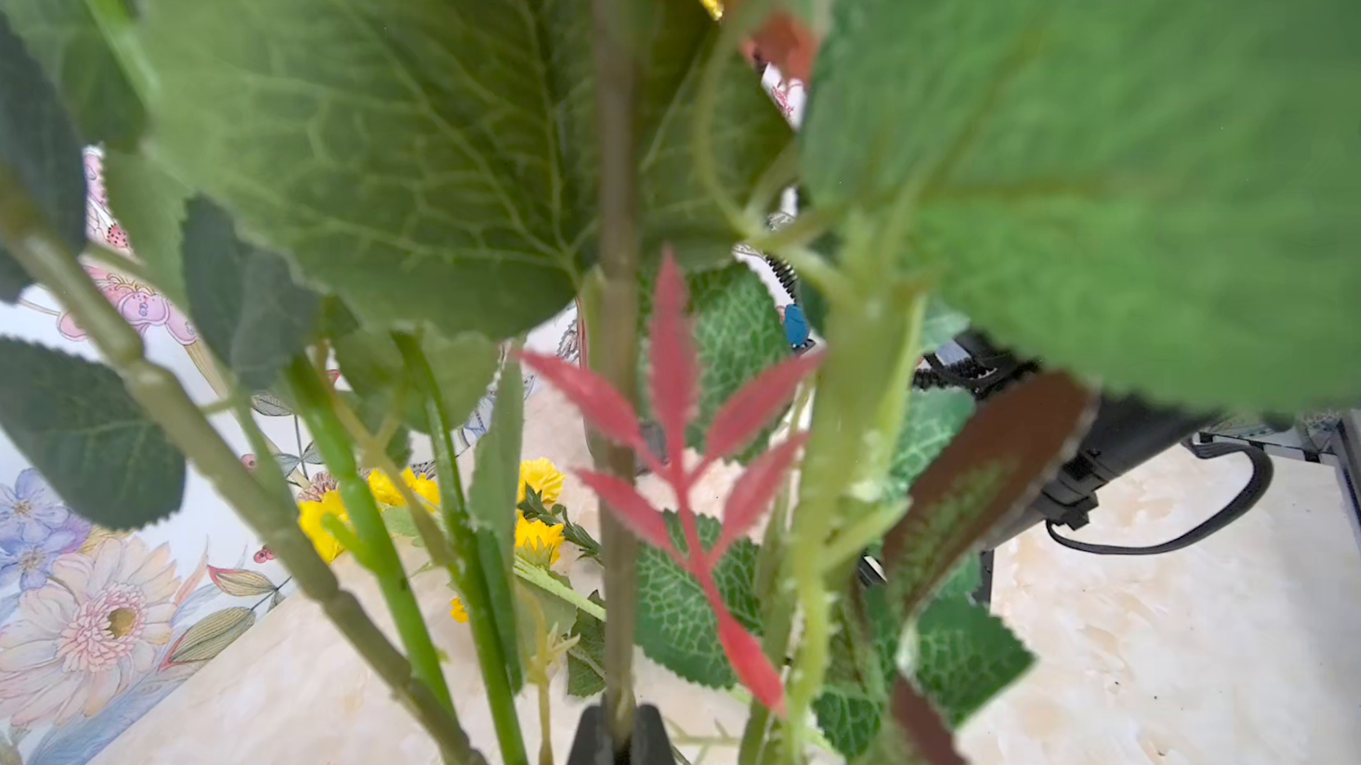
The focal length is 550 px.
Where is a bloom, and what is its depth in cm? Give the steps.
Position in the image: (85, 636)
Edges: (34, 590), (129, 685)
Apparent span = √((129 − 34)² + (685 − 590)²) = 134 px
Real span ≈ 10.2 cm
Depth = focal length × real span ÷ apparent span = 550 × 10.2 ÷ 134 = 41.9 cm
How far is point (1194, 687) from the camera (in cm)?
31.7
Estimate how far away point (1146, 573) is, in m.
0.376
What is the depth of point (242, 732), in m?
0.410
